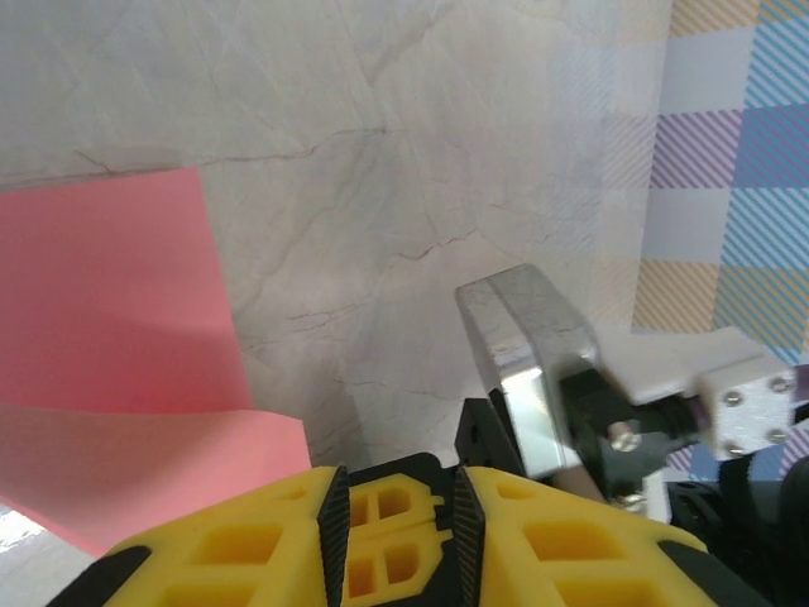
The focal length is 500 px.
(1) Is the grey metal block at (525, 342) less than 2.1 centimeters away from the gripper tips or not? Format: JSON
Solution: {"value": false}
